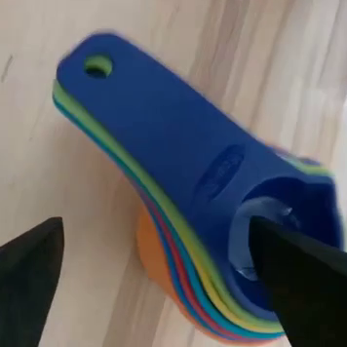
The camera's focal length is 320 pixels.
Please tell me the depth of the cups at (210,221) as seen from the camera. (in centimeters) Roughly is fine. Maybe 11 centimeters.
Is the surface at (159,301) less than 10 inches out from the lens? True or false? true
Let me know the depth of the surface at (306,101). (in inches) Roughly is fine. The camera is 9 inches from the surface at (306,101).
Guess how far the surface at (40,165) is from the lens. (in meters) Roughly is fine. It's about 0.15 meters away.
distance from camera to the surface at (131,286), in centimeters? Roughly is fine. It's 17 centimeters away.
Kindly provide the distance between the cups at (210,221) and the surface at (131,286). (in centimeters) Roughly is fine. roughly 8 centimeters
